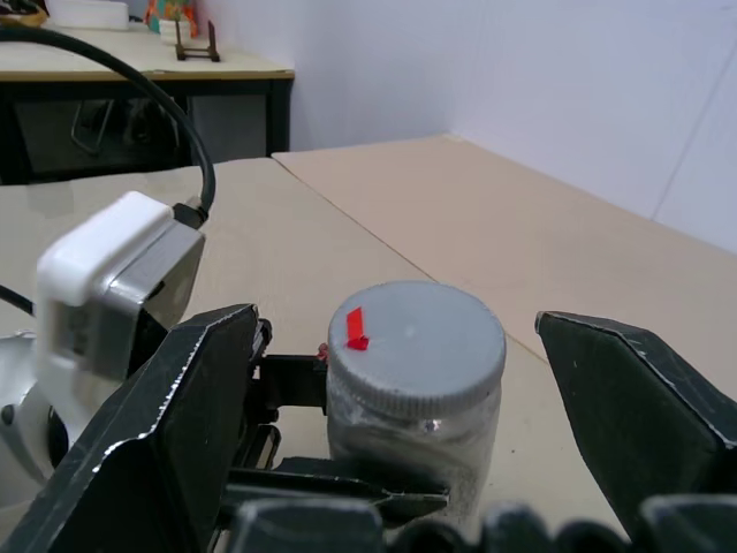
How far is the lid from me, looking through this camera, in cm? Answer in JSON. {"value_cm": 12.1}
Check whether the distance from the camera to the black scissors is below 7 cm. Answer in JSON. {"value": null}
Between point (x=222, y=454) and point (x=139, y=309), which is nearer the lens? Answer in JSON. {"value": "point (x=222, y=454)"}
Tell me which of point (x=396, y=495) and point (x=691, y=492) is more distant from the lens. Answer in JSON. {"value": "point (x=396, y=495)"}
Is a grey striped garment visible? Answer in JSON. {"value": false}
